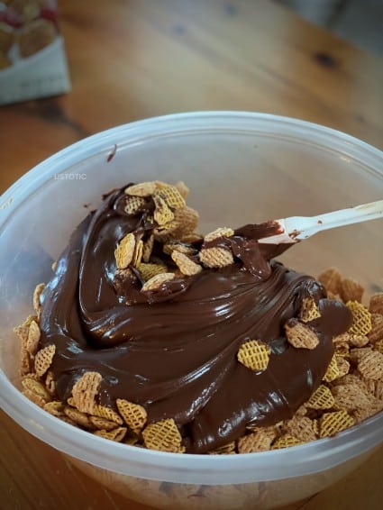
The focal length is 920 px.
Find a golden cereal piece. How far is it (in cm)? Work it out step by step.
Pixel: (86, 391)
Edge pixels: (81, 411), (92, 372)
Span in the image = √((92 - 81)² + (411 - 372)²) = 41 px
Actual span ≈ 2.4 cm
Distance = focal length · actual span / span in the image = 920 · 2.4 / 41 = 53.9 cm
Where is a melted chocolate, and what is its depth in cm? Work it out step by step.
Pixel: (184, 331)
Edge pixels: (43, 295), (324, 366)
Span in the image = √((324 - 43)² + (366 - 295)²) = 290 px
Actual span ≈ 18.4 cm
Distance = focal length · actual span / span in the image = 920 · 18.4 / 290 = 58.4 cm
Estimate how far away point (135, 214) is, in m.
0.640
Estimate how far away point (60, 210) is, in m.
0.697
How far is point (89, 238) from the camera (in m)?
0.630
